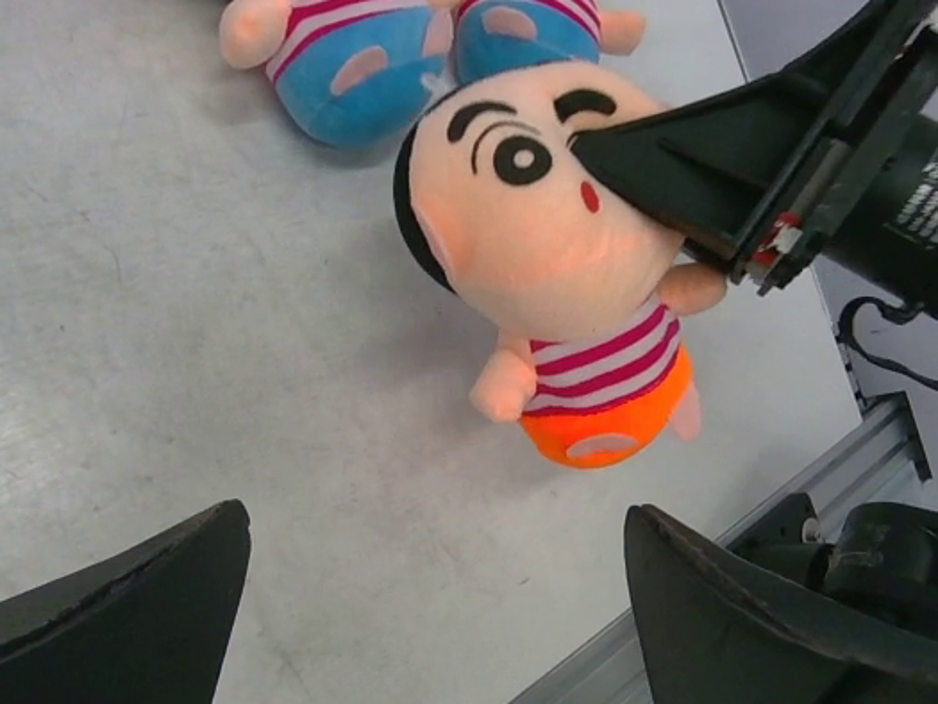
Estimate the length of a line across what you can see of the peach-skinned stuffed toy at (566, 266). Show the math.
Actual size ≈ 17.0 cm
Edge pixels: (501, 75), (630, 454)
Apparent size = √((630 - 501)² + (454 - 75)²) = 400 px
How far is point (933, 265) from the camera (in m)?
0.239
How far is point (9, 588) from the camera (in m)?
0.279
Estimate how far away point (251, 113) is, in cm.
36.0
